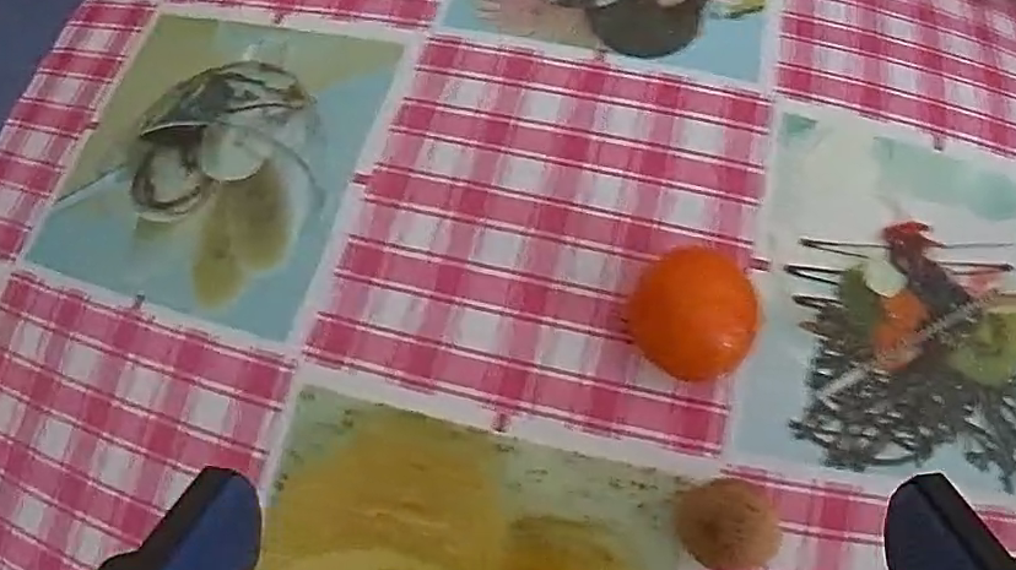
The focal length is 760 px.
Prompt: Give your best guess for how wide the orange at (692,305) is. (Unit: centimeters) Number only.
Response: 3.3

